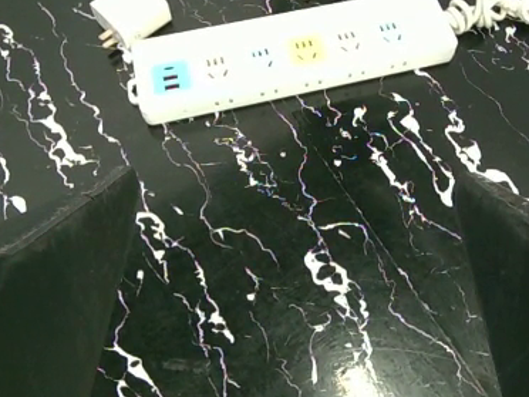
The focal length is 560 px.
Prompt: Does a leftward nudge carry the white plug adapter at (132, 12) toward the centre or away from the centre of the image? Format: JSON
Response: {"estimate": "away from the centre"}

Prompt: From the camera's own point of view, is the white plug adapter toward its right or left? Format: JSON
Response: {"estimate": "left"}

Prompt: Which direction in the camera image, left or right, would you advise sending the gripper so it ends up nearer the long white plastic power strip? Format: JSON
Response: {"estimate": "left"}

